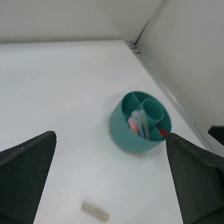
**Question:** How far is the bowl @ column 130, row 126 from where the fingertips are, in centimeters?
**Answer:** 26.4

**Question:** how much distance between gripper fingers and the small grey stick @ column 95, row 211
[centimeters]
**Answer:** 28.8

